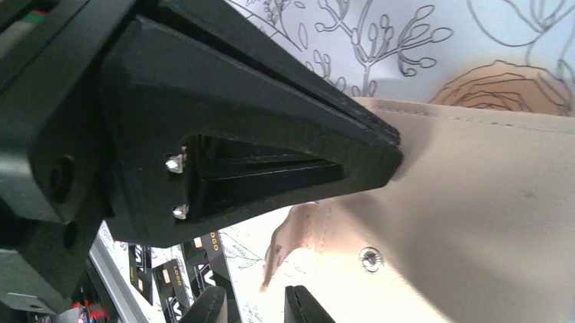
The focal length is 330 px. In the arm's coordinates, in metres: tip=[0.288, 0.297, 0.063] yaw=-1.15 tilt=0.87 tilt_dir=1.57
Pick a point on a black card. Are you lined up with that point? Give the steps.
Black card: at (205, 261)
Going straight down, the gripper lands at: (338, 268)
Error right in the picture ≈ -0.114 m
Error up in the picture ≈ -0.032 m (measured parallel to the ground, though from here the point appears above the landing spot)
Picture right, in the arm's axes = (cos(yaw), sin(yaw)) = (cos(-1.15), sin(-1.15)) = (0.408, -0.913)
Picture up, in the arm's axes = (-sin(yaw), cos(yaw)) = (0.913, 0.408)
Move = error right × picture right + error up × picture up = -0.114 × (0.408, -0.913) + (-0.032) × (0.913, 0.408) = (-0.076, 0.091) m
New position = tip + move = (0.288, 0.297) + (-0.076, 0.091) = (0.212, 0.388) m
Distance to move = √((-0.076)² + 0.091²) = 0.119 m
Lined up (within 0.02 m)? 0.119 ≥ 0.02, so no
